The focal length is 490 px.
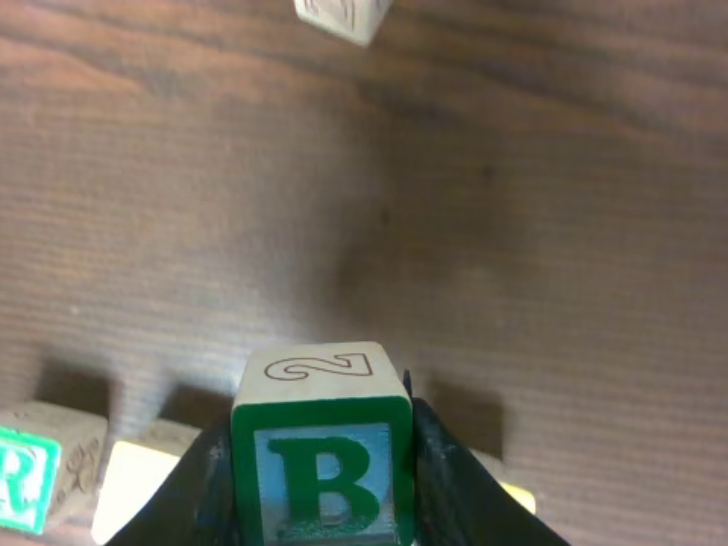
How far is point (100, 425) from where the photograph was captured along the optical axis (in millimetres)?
162

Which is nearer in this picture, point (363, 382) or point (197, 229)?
point (363, 382)

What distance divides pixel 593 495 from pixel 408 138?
0.444 feet

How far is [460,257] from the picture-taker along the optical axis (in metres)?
0.175

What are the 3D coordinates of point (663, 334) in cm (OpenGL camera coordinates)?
(9.9, -2.1, -17.5)

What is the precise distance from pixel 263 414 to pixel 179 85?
14.3 cm

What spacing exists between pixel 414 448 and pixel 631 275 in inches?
5.05

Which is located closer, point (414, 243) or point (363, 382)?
point (363, 382)

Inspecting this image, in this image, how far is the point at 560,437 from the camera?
17.2cm

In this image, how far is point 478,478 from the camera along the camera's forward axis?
69mm

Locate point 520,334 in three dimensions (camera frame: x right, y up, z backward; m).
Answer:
(0.053, -0.021, -0.174)

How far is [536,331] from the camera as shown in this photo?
174 millimetres

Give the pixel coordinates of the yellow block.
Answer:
(146, 484)

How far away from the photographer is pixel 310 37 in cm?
17.8

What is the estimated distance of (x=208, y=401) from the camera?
0.168 m

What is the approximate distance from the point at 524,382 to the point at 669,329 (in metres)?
0.052

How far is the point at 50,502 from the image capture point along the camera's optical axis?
0.136 m

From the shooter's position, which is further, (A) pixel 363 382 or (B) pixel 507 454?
(B) pixel 507 454
